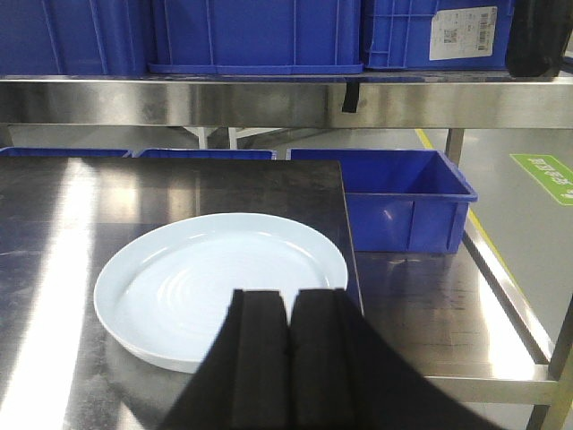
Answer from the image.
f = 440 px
The open blue bin located at (407, 202) and point (113, 49): which of them is farther from the lens? Use a full sentence. Don't guess: give 'skip' if it isn't shown. Comparing point (113, 49) and the open blue bin located at (407, 202), the more distant object is the open blue bin located at (407, 202).
Estimate the distance from the camera to point (371, 184). (in inches) Use a full sentence. Looking through the camera, point (371, 184) is about 52.7 inches away.
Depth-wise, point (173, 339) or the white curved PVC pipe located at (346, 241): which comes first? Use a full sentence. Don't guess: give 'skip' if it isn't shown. skip
